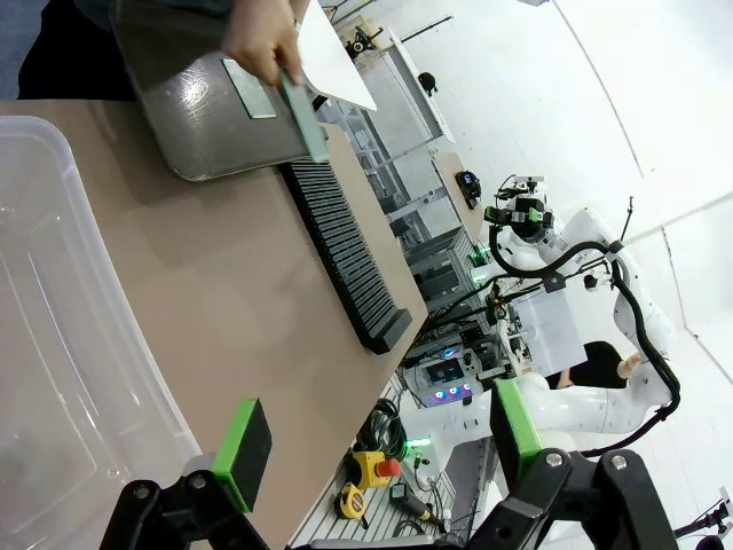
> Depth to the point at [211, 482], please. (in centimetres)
9.5 cm
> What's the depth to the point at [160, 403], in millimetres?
281 mm
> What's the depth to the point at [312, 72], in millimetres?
1087 mm
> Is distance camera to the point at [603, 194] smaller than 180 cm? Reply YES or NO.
NO
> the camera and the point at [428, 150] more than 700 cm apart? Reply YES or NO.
NO
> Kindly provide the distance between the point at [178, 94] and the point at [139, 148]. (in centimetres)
8.8 cm
